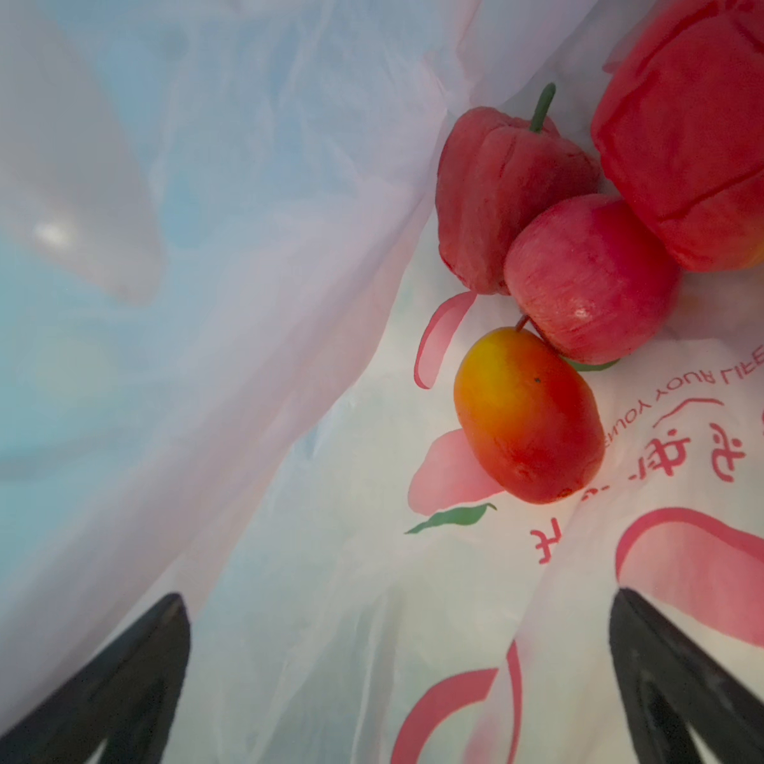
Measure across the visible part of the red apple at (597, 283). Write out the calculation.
Actual size ≈ 5.6 cm
Edge pixels: (538, 216), (648, 340)
Apparent size = sqrt((648 - 538)^2 + (340 - 216)^2) = 166 px
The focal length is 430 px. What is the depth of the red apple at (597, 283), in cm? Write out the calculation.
Depth = focal length * actual size / apparent size = 430 * 5.6 / 166 = 14.5 cm
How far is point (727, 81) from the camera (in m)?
0.10
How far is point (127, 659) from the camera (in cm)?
7.4
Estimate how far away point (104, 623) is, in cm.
31.7
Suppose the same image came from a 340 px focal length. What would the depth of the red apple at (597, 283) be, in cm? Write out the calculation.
Depth = focal length * actual size / apparent size = 340 * 5.6 / 166 = 11.5 cm
